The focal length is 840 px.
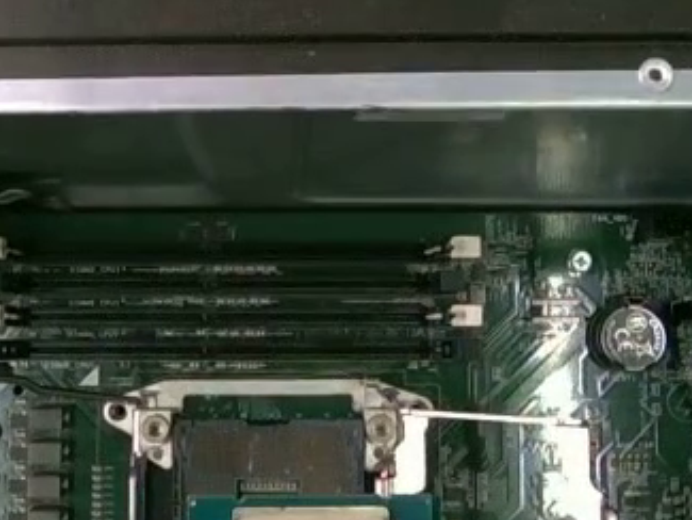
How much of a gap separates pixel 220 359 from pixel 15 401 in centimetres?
6.6

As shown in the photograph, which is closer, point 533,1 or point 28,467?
point 533,1

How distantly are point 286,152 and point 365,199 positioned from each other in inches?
2.55

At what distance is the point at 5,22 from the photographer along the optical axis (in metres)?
0.119

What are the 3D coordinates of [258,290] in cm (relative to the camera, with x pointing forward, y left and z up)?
(26.5, 2.8, -1.0)

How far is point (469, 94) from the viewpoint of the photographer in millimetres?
124

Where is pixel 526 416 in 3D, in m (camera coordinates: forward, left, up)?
(0.270, -0.056, -0.049)

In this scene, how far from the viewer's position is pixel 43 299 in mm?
258

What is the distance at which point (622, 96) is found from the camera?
0.413 ft

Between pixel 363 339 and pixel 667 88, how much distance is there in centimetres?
15.4

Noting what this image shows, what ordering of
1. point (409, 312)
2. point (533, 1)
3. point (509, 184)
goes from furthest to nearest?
point (409, 312) > point (509, 184) > point (533, 1)

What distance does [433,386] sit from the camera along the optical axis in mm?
269

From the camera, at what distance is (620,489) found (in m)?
0.270

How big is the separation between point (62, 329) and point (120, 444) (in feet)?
0.133

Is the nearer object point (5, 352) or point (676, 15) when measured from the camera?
point (676, 15)

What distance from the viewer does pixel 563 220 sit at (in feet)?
0.912

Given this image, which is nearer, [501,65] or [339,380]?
[501,65]

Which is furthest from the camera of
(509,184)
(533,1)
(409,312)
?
(409,312)

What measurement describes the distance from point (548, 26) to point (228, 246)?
15.9cm

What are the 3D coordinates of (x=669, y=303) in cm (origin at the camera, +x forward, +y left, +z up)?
(27.8, -10.2, -1.4)

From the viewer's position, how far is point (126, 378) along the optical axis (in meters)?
0.260

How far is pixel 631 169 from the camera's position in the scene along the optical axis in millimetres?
226
